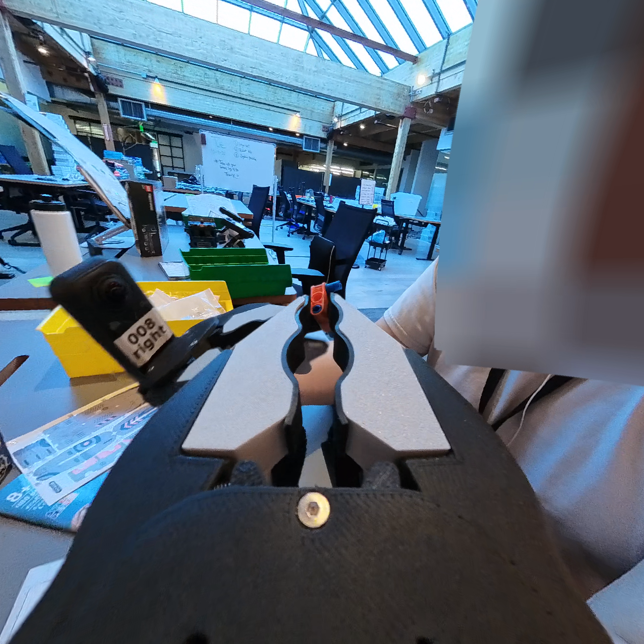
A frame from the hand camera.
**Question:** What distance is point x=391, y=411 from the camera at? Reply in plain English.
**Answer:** The estimated depth of point x=391, y=411 from the camera is 73 millimetres.

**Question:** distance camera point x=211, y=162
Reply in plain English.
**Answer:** Measured from the camera, point x=211, y=162 is 3325 millimetres away.

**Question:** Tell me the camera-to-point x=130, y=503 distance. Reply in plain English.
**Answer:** In camera coordinates, point x=130, y=503 has a depth of 55 millimetres.

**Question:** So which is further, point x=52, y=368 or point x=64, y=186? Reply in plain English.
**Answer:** Of point x=52, y=368 and point x=64, y=186, the one with the larger depth is point x=64, y=186.

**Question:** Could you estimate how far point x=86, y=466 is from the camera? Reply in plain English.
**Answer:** In this image, the depth of point x=86, y=466 is roughly 324 millimetres.

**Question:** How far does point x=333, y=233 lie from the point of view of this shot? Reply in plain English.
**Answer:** In camera coordinates, point x=333, y=233 has a depth of 1620 millimetres.

